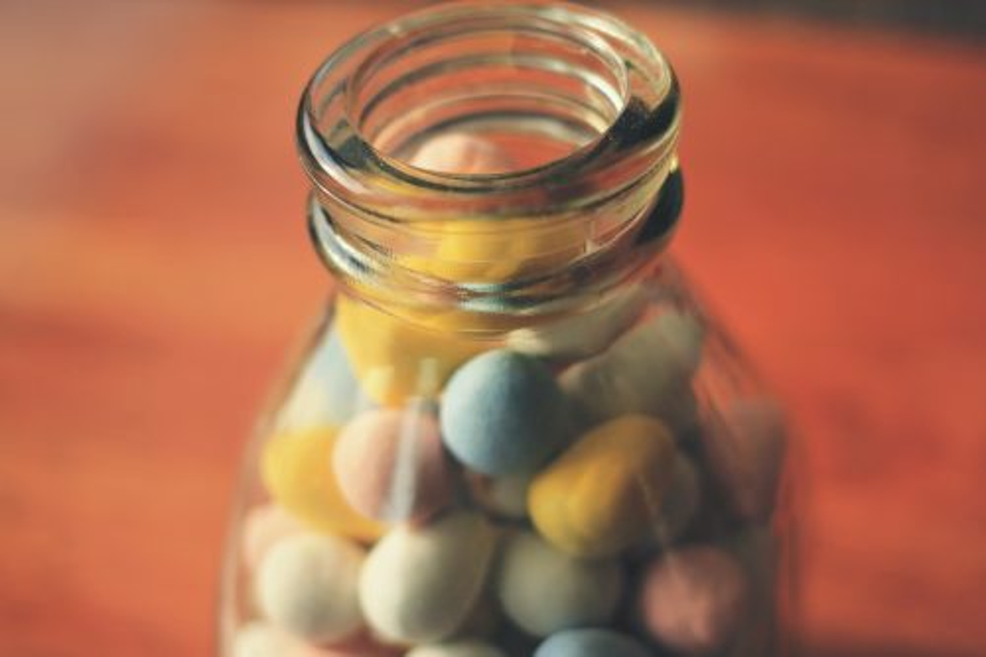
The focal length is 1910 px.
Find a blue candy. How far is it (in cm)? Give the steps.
Pixel: (503, 413)
Opposite edges: (442, 399), (568, 429)
Apparent span = √((568 - 442)² + (429 - 399)²) = 130 px
True span ≈ 1.8 cm
Depth = focal length × true span / apparent span = 1910 × 1.8 / 130 = 26.4 cm
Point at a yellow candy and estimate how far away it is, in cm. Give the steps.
Pixel: (397, 352)
Opposite edges: (336, 324), (450, 373)
Apparent span = √((450 - 336)² + (373 - 324)²) = 124 px
True span ≈ 1.8 cm
Depth = focal length × true span / apparent span = 1910 × 1.8 / 124 = 27.7 cm
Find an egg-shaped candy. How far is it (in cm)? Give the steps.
Pixel: (604, 488)
Opposite edges: (549, 539), (667, 431)
Apparent span = √((667 - 549)² + (539 - 431)²) = 160 px
True span ≈ 2.3 cm
Depth = focal length × true span / apparent span = 1910 × 2.3 / 160 = 27.5 cm
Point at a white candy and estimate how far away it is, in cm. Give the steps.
Pixel: (641, 371)
Opposite edges: (578, 403), (703, 336)
Apparent span = √((703 - 578)² + (403 - 336)²) = 142 px
True span ≈ 2.0 cm
Depth = focal length × true span / apparent span = 1910 × 2.0 / 142 = 26.9 cm
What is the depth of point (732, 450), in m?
0.29
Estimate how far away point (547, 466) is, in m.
0.27
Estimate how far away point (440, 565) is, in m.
0.27
